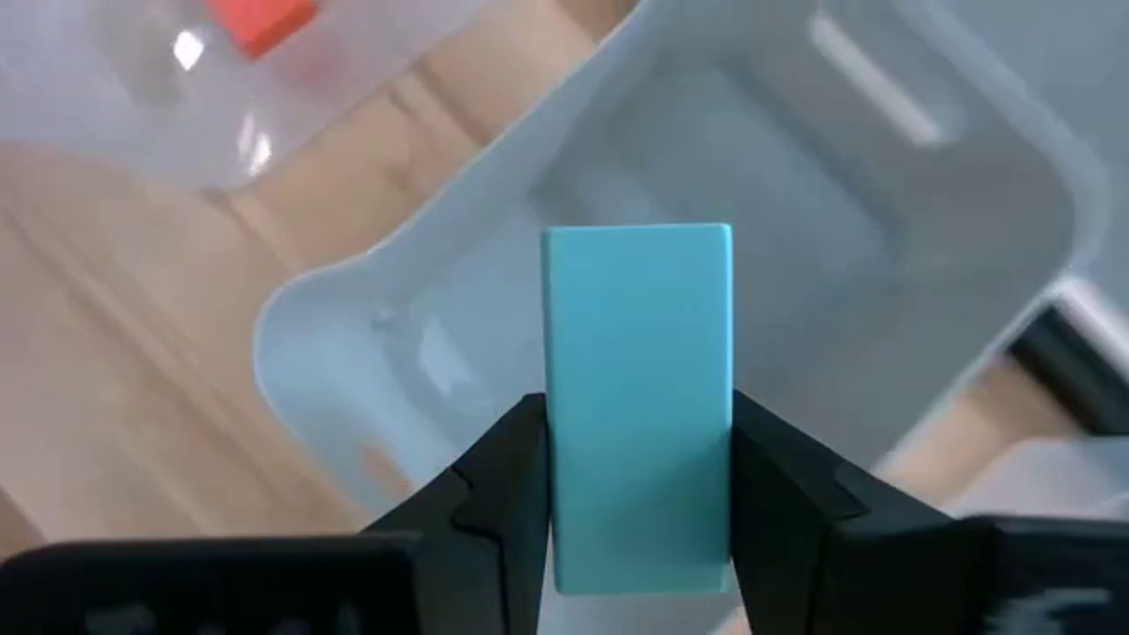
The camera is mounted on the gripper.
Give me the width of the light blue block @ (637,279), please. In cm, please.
2.8 cm
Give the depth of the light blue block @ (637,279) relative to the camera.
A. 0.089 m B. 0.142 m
A
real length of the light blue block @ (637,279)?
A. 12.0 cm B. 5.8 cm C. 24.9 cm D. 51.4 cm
B
